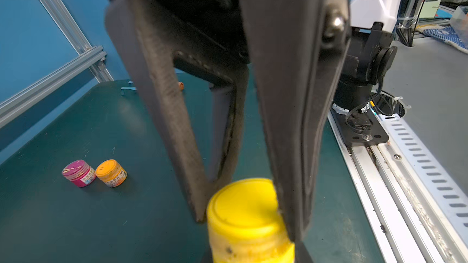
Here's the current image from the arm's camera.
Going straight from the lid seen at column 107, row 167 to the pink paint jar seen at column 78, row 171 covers 5.6 centimetres.
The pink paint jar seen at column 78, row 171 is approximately 4.4 centimetres in width.
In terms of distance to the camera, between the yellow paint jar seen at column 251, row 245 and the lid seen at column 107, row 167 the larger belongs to the lid.
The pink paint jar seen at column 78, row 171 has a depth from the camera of 30.3 centimetres.
